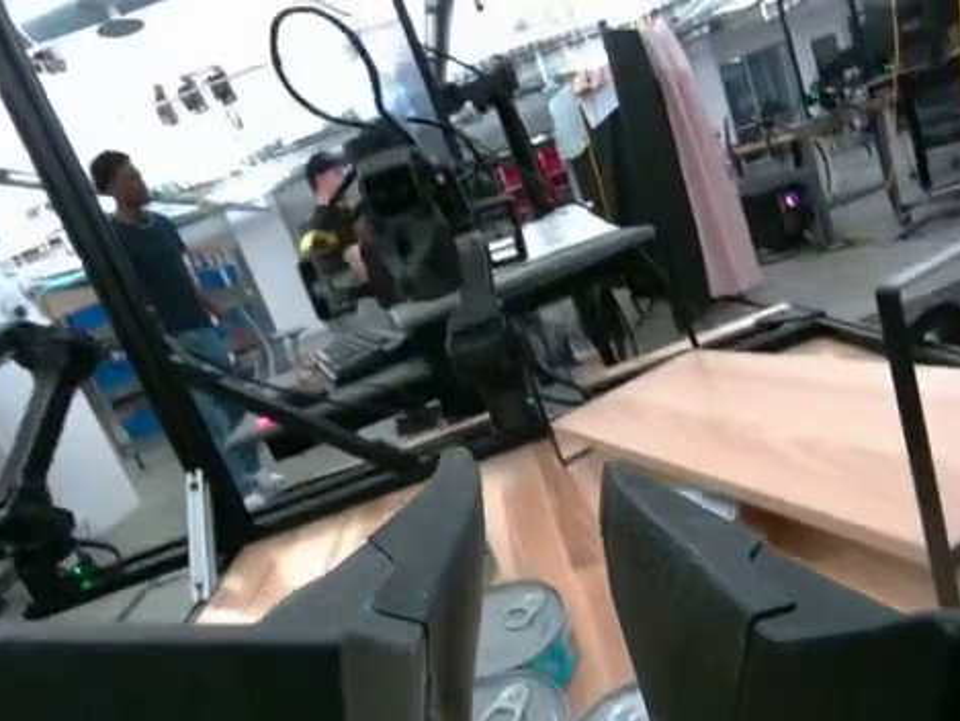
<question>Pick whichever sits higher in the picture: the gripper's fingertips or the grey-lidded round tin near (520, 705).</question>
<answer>the gripper's fingertips</answer>
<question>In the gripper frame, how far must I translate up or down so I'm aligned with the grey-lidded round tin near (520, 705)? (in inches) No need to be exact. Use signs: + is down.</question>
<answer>9</answer>
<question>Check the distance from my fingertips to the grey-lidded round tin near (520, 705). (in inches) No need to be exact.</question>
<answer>11</answer>
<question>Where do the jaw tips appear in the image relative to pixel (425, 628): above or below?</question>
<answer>above</answer>
